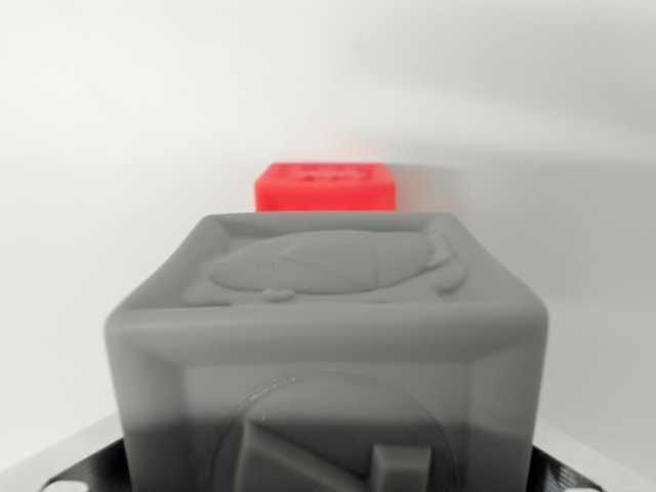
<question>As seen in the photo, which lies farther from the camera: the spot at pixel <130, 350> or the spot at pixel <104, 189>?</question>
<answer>The spot at pixel <104, 189>.</answer>
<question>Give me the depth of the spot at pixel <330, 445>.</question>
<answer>7.4 cm.</answer>
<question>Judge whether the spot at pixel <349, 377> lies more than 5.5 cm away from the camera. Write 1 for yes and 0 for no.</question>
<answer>1</answer>
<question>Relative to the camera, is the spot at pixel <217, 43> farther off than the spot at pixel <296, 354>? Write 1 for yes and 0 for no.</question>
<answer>1</answer>
